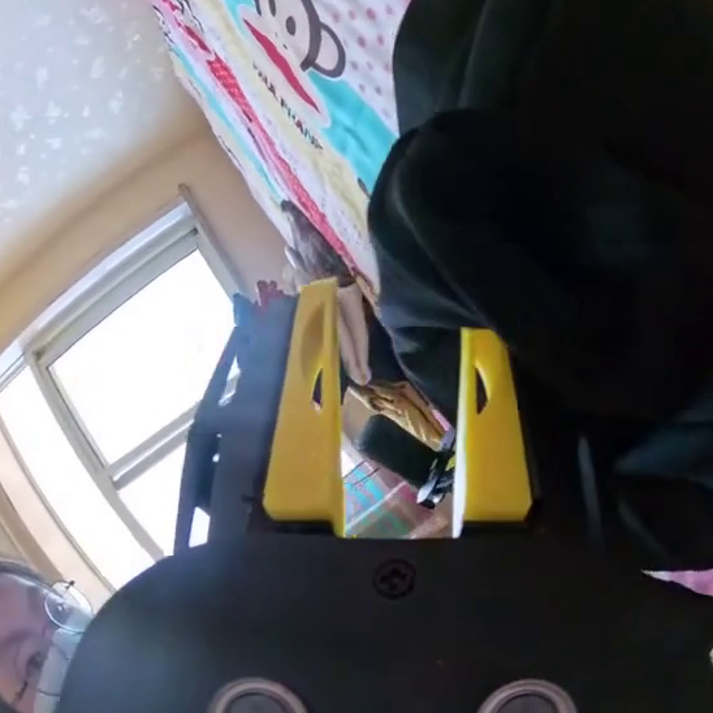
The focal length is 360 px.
Between the surface at column 100, row 86 and the surface at column 197, row 392, the distance is 138 cm.
Compared with the surface at column 115, row 128, the surface at column 96, row 256 is farther from the lens by 36 cm.
Along the camera's viewing axis, the surface at column 197, row 392 is 173 cm out.
The surface at column 202, row 18 appears at a camera distance of 40 cm.
